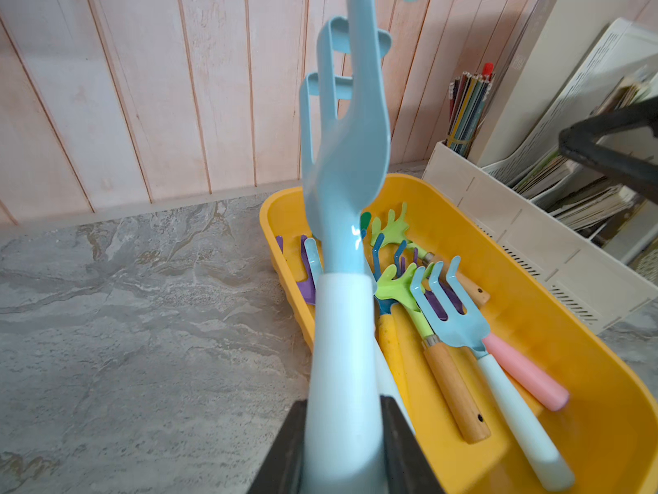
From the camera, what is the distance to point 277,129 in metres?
0.419

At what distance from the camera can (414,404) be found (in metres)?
0.239

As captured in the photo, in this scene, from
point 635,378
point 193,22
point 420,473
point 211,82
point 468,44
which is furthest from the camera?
point 468,44

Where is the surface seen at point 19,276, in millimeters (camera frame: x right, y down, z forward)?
(-293, 26, 279)

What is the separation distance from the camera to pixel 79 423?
0.210 metres

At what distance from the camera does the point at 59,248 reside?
0.304m

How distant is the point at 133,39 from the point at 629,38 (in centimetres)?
64.7

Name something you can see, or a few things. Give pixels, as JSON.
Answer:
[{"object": "light blue hand rake", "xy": [344, 141]}]

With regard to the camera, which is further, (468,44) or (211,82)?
(468,44)

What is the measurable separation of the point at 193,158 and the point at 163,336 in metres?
0.227

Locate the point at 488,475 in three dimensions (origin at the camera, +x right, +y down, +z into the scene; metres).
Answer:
(0.131, 0.174, 0.215)

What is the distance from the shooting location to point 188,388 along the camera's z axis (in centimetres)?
23.5

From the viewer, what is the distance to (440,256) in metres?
0.337

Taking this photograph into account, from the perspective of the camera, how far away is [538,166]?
0.377 meters

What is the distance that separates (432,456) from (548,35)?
0.441 meters

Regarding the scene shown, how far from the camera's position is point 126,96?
1.022 ft

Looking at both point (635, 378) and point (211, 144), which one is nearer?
point (635, 378)

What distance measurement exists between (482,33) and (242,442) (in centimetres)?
68.1
